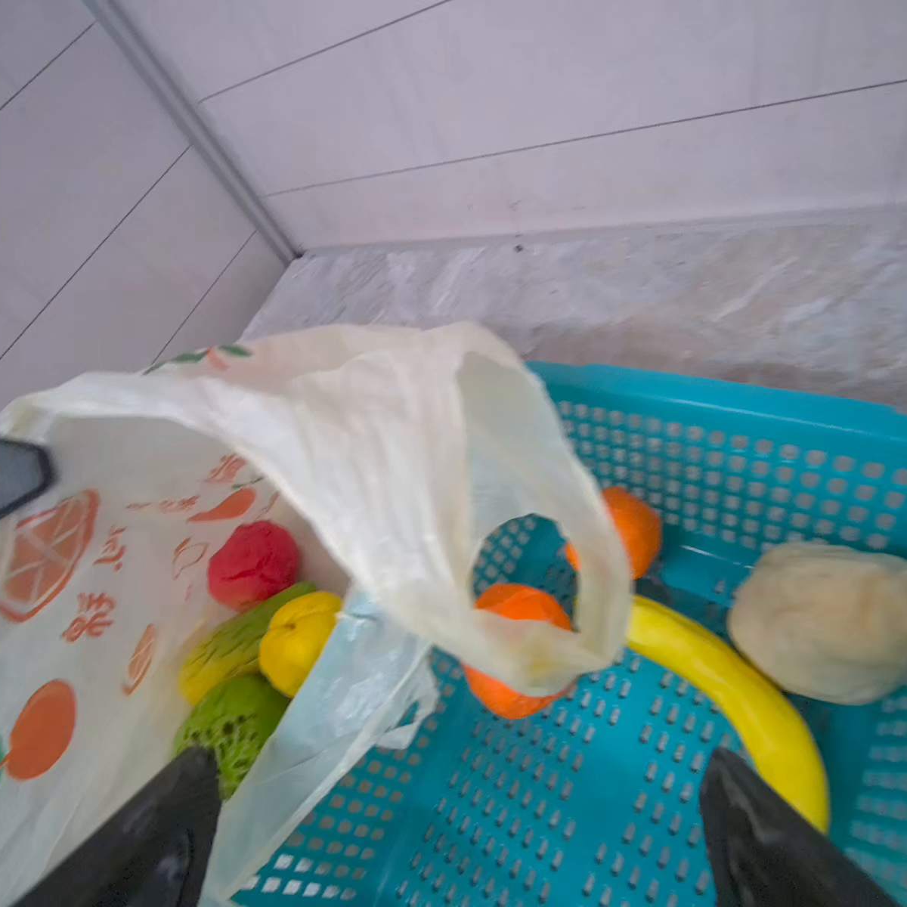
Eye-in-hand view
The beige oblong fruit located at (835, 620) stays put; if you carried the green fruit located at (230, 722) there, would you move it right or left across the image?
right

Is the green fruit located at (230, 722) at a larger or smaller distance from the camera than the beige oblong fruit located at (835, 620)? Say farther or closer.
farther

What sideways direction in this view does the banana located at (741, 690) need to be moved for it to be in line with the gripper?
left

